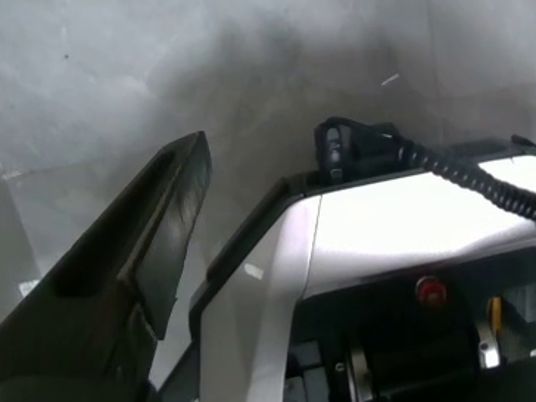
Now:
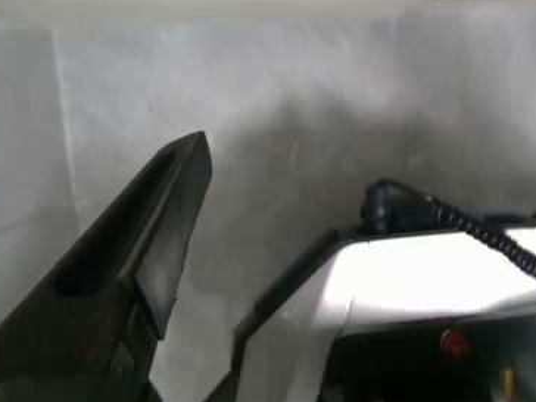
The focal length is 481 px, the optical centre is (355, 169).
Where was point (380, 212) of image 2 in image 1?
[334, 157]
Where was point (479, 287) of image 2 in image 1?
[454, 227]
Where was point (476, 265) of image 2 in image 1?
[448, 205]
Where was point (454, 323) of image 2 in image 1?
[428, 269]
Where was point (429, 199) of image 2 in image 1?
[389, 137]
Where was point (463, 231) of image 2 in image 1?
[429, 172]
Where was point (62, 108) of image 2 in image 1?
out of view
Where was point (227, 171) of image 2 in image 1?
[167, 118]
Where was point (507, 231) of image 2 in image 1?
[481, 165]
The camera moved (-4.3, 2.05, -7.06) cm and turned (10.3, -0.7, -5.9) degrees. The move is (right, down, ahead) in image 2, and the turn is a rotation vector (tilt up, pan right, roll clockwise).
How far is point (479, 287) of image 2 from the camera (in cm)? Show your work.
Match in image 1: (454, 227)
Lens distortion: small
Corrected for the turn = (454, 227) rotated by (-10.3, 0.7, 5.9) degrees = (453, 329)
Shift in y = 329 − 287 = 42 px
Pixels from centre = 329 − 169 = 160 px
Depth = (focal length × move down − pixels from centre × move ahead) / shift = (481 × 2.05 − 160 × (-7.06)) / 42 = (986.05 − (-1129.6)) / 42 = 2115.65 / 42 = 50.4 cm
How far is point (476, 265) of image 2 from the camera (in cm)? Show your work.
Match in image 1: (448, 205)
Lens distortion: small
Corrected for the turn = (448, 205) rotated by (-10.3, 0.7, 5.9) degrees = (448, 304)
Shift in y = 304 − 265 = 39 px
Pixels from centre = 304 − 169 = 135 px
Depth = (focal length × move down − pixels from centre × move ahead) / shift = (481 × 2.05 − 135 × (-7.06)) / 39 = (986.05 − (-953.1)) / 39 = 1939.15 / 39 = 49.7 cm
